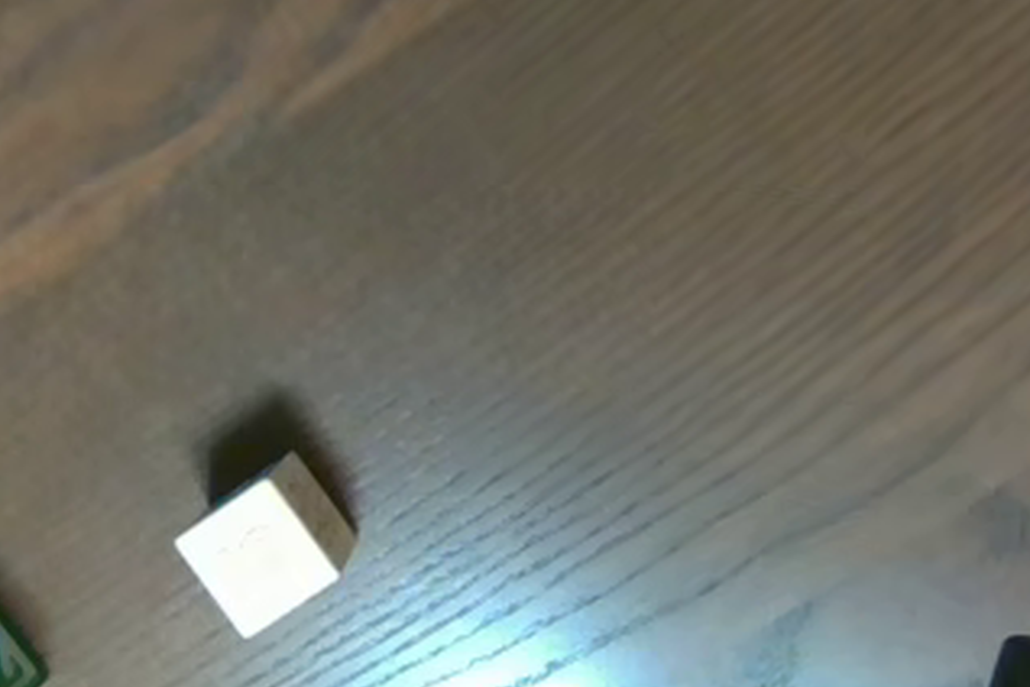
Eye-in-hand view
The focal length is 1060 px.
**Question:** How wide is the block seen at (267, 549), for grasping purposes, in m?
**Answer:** Around 0.037 m across.

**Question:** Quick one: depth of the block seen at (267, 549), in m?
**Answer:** The camera is 0.254 m from the block seen at (267, 549).

